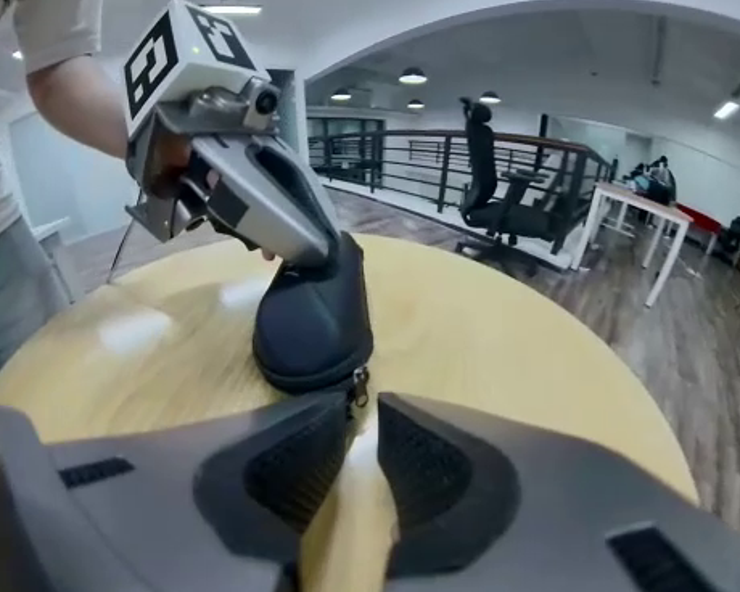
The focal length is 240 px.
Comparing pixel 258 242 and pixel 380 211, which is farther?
pixel 380 211

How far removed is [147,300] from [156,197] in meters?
0.152

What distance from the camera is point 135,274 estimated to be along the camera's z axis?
0.241 metres

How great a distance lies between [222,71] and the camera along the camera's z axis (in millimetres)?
97

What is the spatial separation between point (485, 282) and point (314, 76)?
475.2 centimetres

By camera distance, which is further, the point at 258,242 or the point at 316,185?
the point at 316,185

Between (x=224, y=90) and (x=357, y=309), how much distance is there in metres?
0.163

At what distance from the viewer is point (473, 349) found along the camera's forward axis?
17.8cm

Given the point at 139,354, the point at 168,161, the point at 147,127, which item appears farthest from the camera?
the point at 139,354

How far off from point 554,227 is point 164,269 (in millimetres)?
2321

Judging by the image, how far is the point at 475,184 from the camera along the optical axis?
1.484 meters

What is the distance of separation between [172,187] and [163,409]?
147mm

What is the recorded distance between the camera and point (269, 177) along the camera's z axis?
0.425 feet

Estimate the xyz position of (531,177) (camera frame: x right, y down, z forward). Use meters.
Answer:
(0.913, -0.636, 1.131)

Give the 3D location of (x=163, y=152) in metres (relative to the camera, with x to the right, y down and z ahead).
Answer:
(-0.123, -0.083, 0.101)

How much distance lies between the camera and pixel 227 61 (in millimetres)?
100

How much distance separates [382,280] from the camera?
9.97 inches

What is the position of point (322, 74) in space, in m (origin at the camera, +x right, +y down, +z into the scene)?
(-0.753, -3.667, 3.055)

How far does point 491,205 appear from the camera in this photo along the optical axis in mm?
1488

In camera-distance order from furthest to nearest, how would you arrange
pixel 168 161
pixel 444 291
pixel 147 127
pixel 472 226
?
1. pixel 472 226
2. pixel 444 291
3. pixel 168 161
4. pixel 147 127

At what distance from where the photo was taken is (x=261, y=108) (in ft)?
0.432
